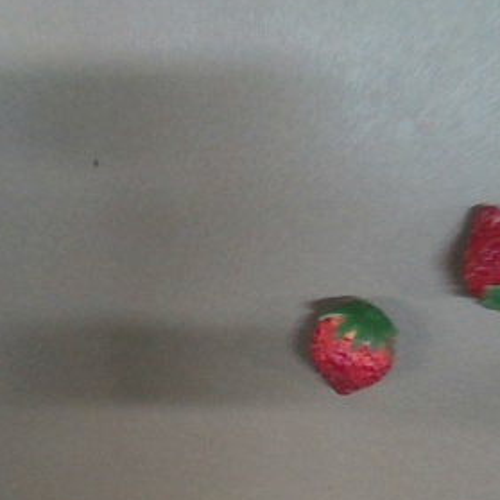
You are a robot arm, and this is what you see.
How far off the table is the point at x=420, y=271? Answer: The point at x=420, y=271 is 0.000 m above the table.
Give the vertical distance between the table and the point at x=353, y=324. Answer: The point at x=353, y=324 is 0.017 m above the table.
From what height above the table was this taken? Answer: The camera is 0.265 m above the table.
